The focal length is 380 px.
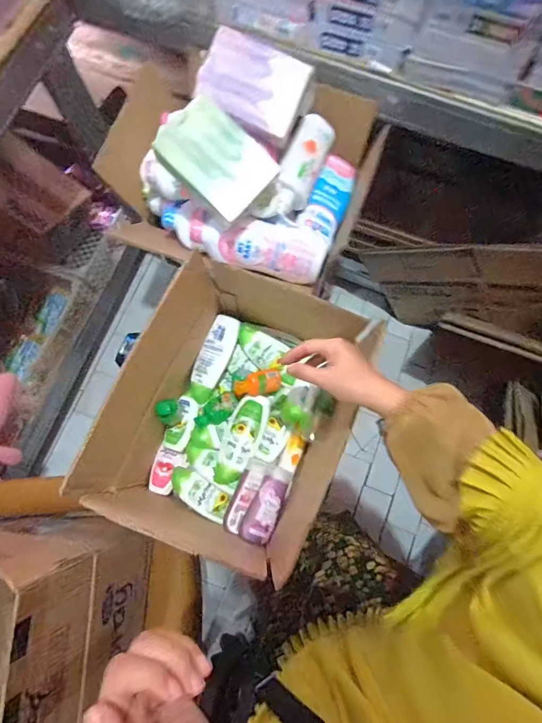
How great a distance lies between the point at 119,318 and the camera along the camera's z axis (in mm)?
1346

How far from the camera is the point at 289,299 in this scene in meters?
0.590

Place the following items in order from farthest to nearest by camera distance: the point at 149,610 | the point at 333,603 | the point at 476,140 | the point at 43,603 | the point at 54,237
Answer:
the point at 54,237 > the point at 149,610 > the point at 476,140 > the point at 333,603 > the point at 43,603

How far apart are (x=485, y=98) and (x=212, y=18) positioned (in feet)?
1.541

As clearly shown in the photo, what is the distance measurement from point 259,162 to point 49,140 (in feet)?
3.491

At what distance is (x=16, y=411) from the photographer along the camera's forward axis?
3.348 ft

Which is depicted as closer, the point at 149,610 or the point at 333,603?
the point at 333,603

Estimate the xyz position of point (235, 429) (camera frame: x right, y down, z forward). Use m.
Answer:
(-0.065, 0.125, 0.703)

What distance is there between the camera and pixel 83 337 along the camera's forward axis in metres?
1.203

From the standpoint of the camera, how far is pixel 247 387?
27.96 inches

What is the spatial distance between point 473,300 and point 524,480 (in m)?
0.888

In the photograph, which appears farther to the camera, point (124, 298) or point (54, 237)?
point (124, 298)

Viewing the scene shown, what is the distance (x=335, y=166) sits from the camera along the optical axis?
2.358 feet

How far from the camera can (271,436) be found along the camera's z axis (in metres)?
0.712

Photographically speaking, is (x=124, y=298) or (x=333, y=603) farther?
(x=124, y=298)

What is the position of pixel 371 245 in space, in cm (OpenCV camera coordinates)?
(29.4, -34.1, 112.5)

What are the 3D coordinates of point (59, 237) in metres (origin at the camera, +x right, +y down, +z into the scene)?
(-0.597, -0.349, 1.080)

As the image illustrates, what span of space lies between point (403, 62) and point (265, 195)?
305 millimetres

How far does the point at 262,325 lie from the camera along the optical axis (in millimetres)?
744

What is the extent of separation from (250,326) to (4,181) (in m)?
0.833

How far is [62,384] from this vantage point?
1.172m

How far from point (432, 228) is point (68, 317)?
1053mm

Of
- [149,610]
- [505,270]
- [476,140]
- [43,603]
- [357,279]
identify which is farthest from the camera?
[357,279]
